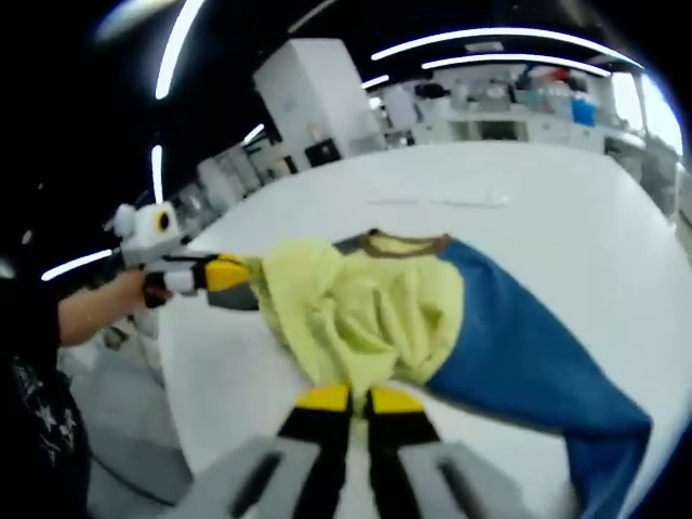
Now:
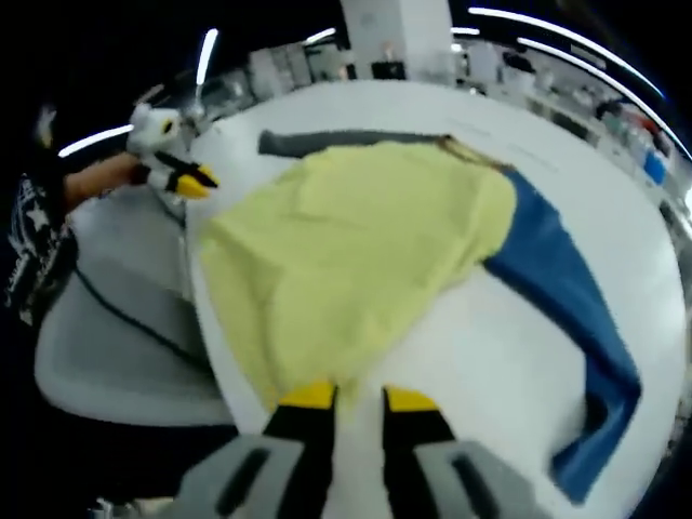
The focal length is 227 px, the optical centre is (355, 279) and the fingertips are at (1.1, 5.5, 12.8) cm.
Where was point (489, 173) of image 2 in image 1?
[424, 261]
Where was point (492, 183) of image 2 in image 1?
[430, 272]
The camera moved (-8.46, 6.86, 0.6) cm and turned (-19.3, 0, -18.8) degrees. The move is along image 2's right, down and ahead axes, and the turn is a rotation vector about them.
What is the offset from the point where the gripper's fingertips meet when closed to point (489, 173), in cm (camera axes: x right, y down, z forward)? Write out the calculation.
Match in image 1: (424, 261)
Lens distortion: too large to triangulate
Estimated depth ≈ 22.8 cm
Right of the camera ≈ 16.9 cm
Down from the camera ≈ -13.5 cm
From the fingertips = (right, down, depth) - fingertips = (16.9, -13.5, 22.8) - (1.1, 5.5, 12.8) = (15.8, -19.0, 10.0) cm
Would closing now pinch that exact spot? no
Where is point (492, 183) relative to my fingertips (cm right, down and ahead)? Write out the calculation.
Match in image 1: (430, 272)
Lens distortion: too large to triangulate
Estimated depth ≈ 21.5 cm
Right of the camera ≈ 16.2 cm
Down from the camera ≈ -11.4 cm
From the fingertips = (right, down, depth) - fingertips = (16.2, -11.4, 21.5) - (1.1, 5.5, 12.8) = (15.1, -16.9, 8.7) cm
Would closing now pinch that exact spot? no
